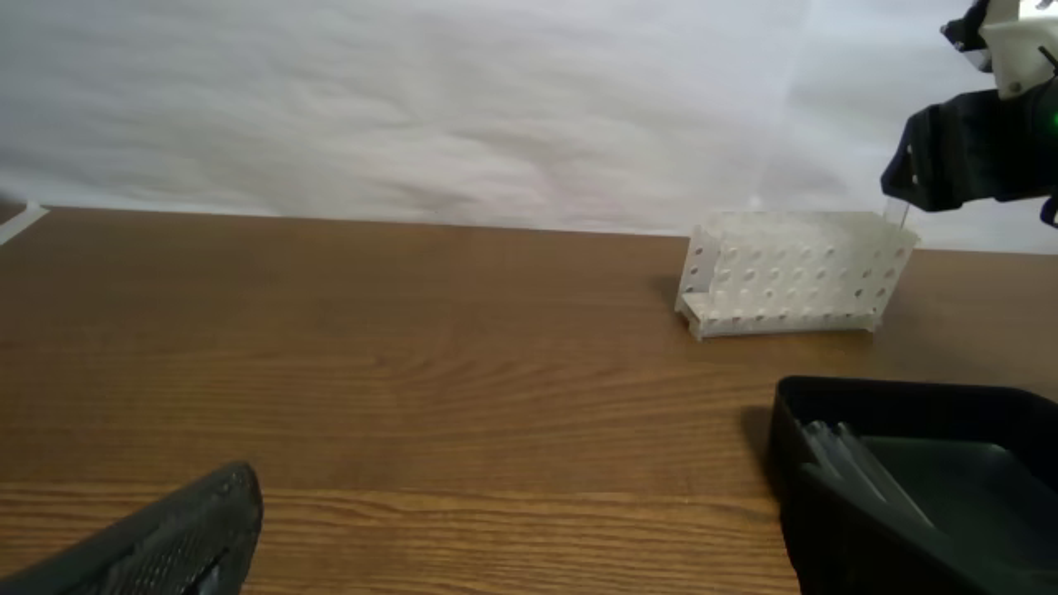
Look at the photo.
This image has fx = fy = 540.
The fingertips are 0.178 m off the table.
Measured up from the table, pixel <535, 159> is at 0.083 m.
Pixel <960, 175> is 0.169 m above the table.
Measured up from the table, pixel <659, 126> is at 0.127 m.
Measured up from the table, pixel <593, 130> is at 0.118 m.
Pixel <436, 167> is 0.068 m above the table.
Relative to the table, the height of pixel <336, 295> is 0.000 m.
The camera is 0.259 m above the table.
